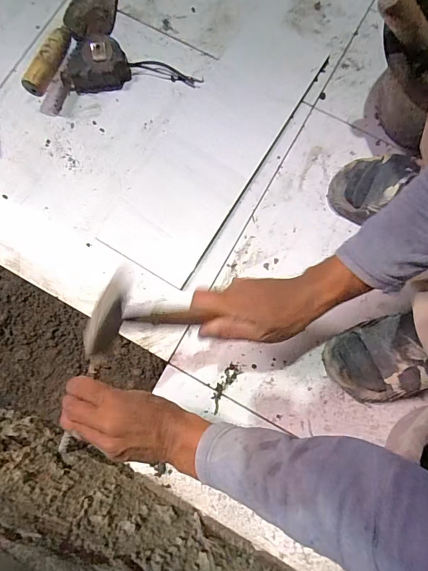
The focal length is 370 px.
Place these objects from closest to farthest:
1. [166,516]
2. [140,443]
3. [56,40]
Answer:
[140,443], [166,516], [56,40]

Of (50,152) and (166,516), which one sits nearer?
(166,516)

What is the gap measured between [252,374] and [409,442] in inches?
9.10

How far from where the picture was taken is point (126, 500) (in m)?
0.484

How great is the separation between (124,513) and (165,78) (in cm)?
68.2

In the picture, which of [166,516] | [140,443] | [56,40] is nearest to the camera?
[140,443]

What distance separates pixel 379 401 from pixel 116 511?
389 millimetres

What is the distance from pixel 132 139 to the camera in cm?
63.2

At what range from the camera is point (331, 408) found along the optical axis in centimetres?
55.7

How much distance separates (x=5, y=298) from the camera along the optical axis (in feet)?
1.950

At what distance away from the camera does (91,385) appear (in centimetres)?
40.8

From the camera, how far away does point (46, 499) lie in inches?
15.56

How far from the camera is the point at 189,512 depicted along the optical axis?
533 mm

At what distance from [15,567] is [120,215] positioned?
1.517 ft

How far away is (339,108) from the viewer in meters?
0.639

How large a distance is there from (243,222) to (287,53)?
32.6cm

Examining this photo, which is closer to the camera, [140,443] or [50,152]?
[140,443]

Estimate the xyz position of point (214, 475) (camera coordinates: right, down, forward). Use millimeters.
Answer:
(0, 195, 382)

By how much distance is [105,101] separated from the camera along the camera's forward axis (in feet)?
2.134

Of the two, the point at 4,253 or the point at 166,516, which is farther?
the point at 4,253

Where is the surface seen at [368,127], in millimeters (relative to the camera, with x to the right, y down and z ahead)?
(271, -275, 630)

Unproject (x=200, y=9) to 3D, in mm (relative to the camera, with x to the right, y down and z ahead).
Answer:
(-25, -518, 676)

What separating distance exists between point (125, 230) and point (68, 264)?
0.350 feet
